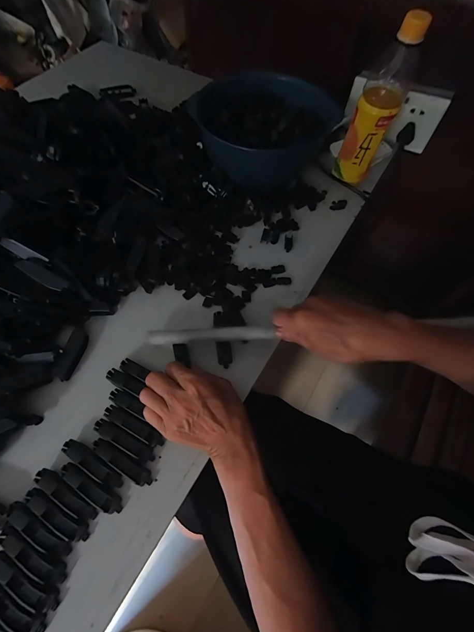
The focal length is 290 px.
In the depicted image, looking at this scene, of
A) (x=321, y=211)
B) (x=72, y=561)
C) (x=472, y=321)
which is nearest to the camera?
(x=72, y=561)

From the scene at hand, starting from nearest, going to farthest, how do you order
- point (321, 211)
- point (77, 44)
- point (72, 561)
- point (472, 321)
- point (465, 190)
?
point (72, 561) → point (472, 321) → point (321, 211) → point (465, 190) → point (77, 44)

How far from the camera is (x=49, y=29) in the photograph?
150.5 cm

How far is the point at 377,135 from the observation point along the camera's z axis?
19.03 inches

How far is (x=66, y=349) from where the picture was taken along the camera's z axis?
343 millimetres

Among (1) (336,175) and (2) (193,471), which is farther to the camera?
(1) (336,175)

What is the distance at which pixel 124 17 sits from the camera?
1760 mm

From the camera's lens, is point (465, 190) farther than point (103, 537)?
Yes

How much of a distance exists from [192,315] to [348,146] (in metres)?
0.39

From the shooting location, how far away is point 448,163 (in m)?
0.64

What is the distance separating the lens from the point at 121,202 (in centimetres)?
43.0

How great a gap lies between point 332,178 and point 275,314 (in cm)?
35.0

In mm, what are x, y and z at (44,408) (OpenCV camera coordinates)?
(-233, 113, 327)

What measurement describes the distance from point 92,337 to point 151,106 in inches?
21.40

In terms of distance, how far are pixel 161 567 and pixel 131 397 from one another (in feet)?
2.07

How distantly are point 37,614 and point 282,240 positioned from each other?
52.8 cm

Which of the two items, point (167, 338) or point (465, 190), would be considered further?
point (465, 190)

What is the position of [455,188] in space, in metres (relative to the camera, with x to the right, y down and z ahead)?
(0.470, -0.270, 0.678)

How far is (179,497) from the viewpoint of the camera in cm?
29.0

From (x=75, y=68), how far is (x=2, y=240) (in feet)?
1.90

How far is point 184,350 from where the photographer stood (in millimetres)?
360

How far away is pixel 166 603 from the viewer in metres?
0.62

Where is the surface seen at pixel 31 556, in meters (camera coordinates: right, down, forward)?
(-0.194, 0.227, 0.242)
